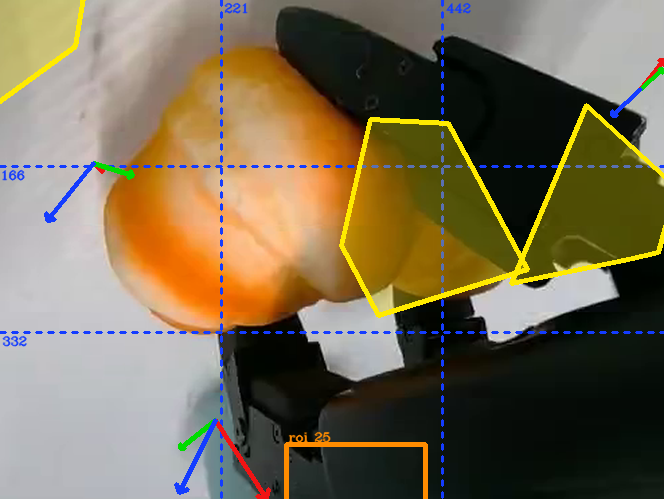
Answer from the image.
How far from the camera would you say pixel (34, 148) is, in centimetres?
about 14.4cm
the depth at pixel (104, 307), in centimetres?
about 19.0cm
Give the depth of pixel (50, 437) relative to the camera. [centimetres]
about 23.1cm
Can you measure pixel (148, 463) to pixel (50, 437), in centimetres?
about 5.8cm
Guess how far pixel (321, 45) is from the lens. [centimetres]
about 10.2cm
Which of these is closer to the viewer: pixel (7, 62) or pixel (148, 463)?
pixel (7, 62)
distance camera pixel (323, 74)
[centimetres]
about 10.1cm
